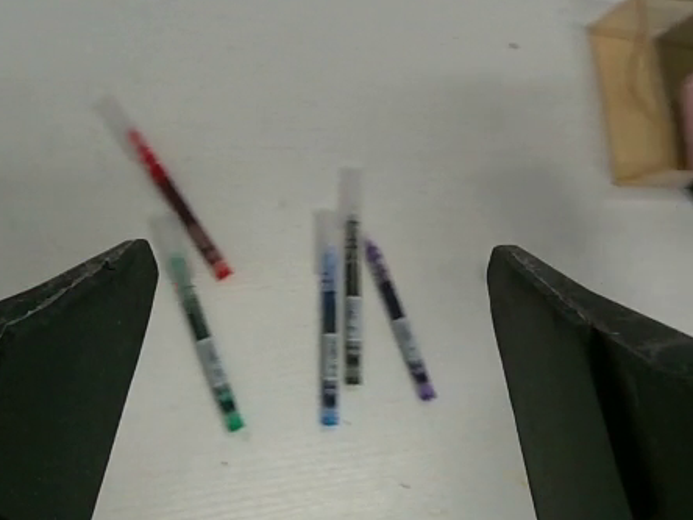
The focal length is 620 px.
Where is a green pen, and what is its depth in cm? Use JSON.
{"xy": [170, 244], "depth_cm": 39.2}
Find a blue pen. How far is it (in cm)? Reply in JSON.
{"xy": [326, 252], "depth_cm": 42.4}
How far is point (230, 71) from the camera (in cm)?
43.6
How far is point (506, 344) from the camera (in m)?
0.136
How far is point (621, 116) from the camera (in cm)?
52.4
